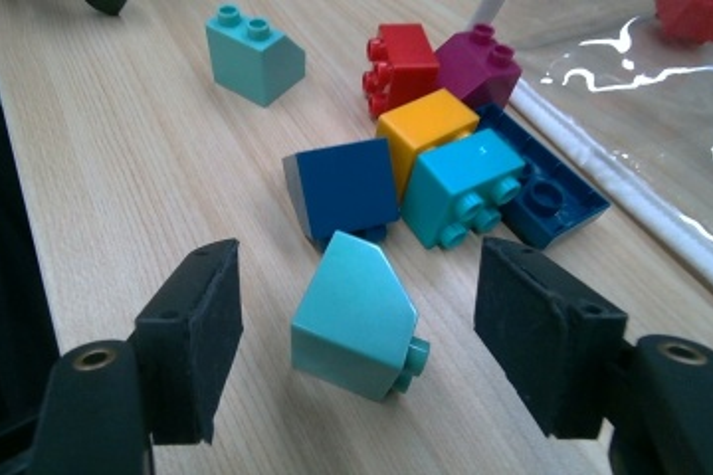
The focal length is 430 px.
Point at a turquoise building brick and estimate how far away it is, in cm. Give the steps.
Pixel: (256, 56)
Edge pixels: (206, 23), (289, 88)
Apparent span = sqrt((289 - 206)^2 + (88 - 23)^2) = 105 px
Actual span: about 4.4 cm
Depth = focal length * actual span / apparent span = 430 * 4.4 / 105 = 18.0 cm
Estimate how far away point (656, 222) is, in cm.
16.4
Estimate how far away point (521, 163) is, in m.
0.141
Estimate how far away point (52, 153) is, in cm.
17.4
